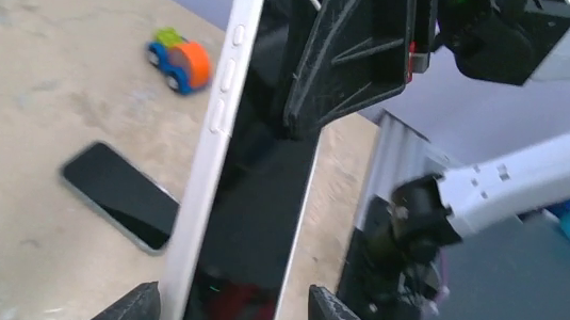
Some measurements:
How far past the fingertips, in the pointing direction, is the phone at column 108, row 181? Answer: 30.2 cm
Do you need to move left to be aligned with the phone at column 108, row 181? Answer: yep
